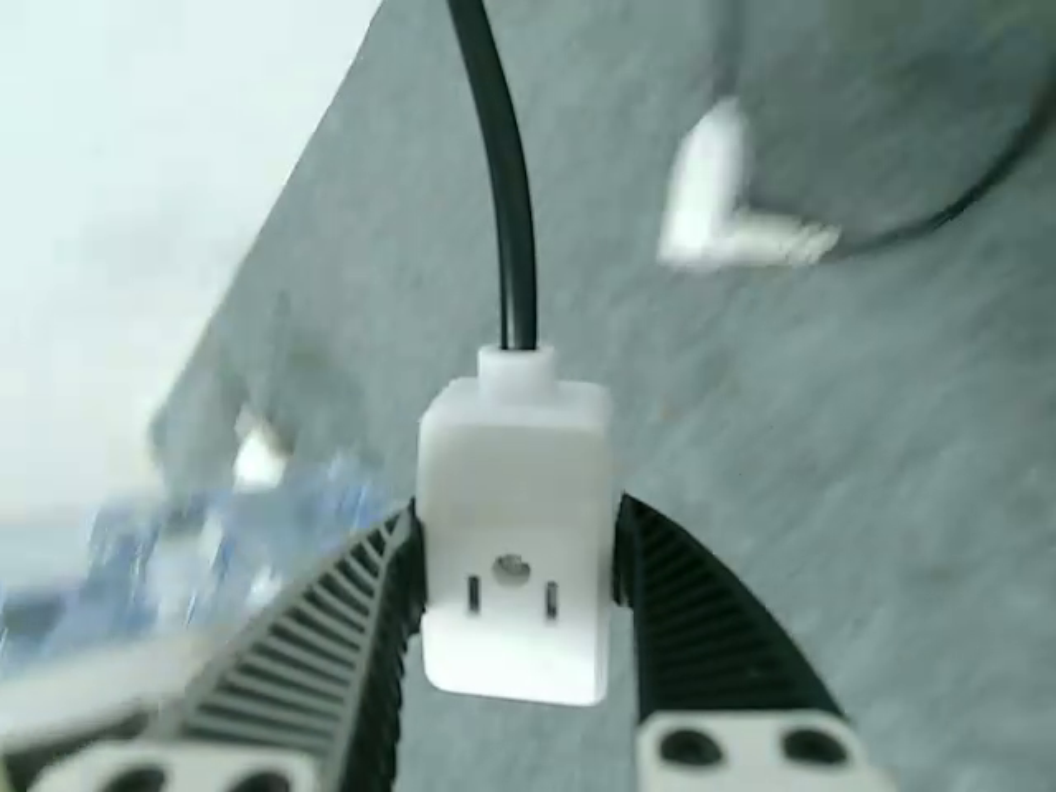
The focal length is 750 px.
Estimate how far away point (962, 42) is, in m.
0.266
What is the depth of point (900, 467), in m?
0.291
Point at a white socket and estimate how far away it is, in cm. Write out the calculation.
Pixel: (517, 479)
Opposite edges: (424, 526), (612, 526)
Size in pixels = 612 − 424 = 188 px
Real size ≈ 3.0 cm
Depth = focal length × real size ÷ size in pixels = 750 × 3.0 ÷ 188 = 12.0 cm
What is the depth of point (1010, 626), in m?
0.273
